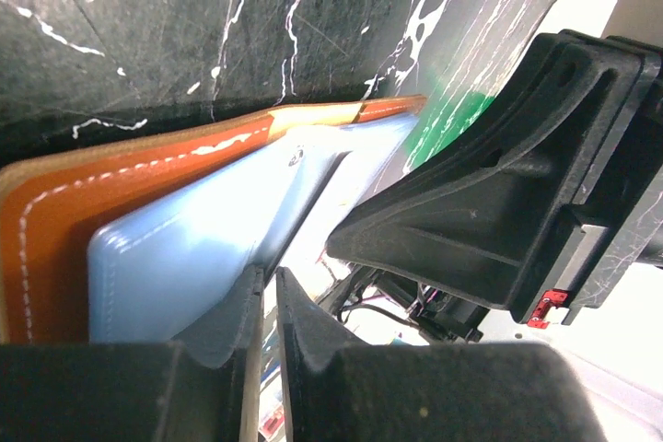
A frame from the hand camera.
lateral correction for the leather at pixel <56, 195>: left
